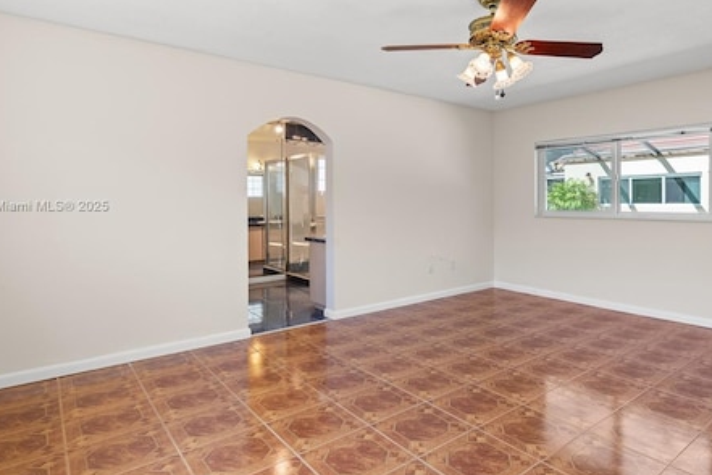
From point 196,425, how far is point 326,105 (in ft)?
10.5

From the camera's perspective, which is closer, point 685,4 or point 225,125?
point 685,4

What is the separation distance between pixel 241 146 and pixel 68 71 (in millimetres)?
1327

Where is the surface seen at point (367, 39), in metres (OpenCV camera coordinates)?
(0.11, -1.61, 3.48)

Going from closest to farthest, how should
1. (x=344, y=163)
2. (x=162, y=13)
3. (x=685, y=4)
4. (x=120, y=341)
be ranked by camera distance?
(x=685, y=4) < (x=162, y=13) < (x=120, y=341) < (x=344, y=163)

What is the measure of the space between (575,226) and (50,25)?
543cm

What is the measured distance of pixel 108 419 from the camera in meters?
2.91

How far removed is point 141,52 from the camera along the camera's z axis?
3741 mm

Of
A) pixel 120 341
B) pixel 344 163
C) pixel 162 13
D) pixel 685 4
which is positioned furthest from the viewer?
pixel 344 163

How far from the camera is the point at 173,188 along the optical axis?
395cm

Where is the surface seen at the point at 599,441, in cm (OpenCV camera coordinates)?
(131, 109, 227)

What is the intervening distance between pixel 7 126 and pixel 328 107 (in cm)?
256

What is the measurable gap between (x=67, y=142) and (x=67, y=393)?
1.76 meters

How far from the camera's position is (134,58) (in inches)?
146

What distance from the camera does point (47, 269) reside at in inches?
140

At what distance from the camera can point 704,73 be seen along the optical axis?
3.87m

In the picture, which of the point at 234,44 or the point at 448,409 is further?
the point at 234,44

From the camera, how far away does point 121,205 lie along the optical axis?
3767 mm

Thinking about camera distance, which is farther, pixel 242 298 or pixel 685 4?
pixel 242 298

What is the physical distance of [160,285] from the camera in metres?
3.96

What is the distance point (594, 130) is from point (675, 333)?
2433 mm

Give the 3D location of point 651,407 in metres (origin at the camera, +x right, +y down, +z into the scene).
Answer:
(1.83, 1.05, 2.56)

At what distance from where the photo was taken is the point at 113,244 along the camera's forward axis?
12.3 ft
